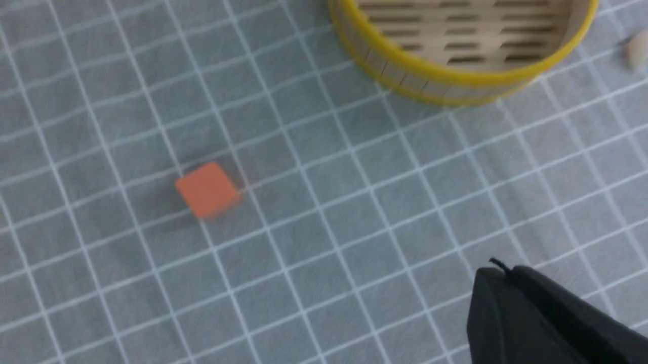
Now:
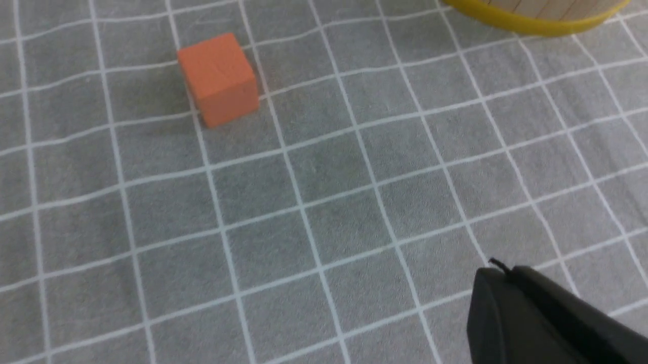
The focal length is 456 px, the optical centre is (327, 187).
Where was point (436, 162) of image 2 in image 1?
[383, 226]
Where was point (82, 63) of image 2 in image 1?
[104, 181]
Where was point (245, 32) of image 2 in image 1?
[223, 137]
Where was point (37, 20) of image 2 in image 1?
[64, 146]
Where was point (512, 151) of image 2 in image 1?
[443, 210]
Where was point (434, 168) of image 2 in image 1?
[382, 231]
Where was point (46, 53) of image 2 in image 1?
[78, 175]
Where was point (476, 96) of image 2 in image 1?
[413, 167]
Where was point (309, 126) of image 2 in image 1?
[282, 211]
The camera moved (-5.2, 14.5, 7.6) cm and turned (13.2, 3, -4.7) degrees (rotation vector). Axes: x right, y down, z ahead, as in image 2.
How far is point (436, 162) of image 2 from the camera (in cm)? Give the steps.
In image 1: (383, 226)
Lens distortion: small
Without the rotation = (383, 226) rotated by (-13.2, -3, 4.7) degrees = (353, 339)
Shift in y = 339 - 162 = 177 px
Pixels from centre = 339 - 187 = 152 px
Depth = (focal length * move down - pixels from centre * move ahead) / shift = (456 * 14.5 - 152 * 7.6) / 177 = (6612 - 1155.2) / 177 = 5456.8 / 177 = 30.8 cm
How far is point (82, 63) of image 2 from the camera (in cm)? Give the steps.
In image 1: (104, 181)
Lens distortion: small
Without the rotation = (104, 181) rotated by (-13.2, -3, 4.7) degrees = (66, 268)
Shift in y = 268 - 63 = 205 px
Pixels from centre = 268 - 187 = 81 px
Depth = (focal length * move down - pixels from centre * move ahead) / shift = (456 * 14.5 - 81 * 7.6) / 205 = (6612 - 615.6) / 205 = 5996.4 / 205 = 29.3 cm
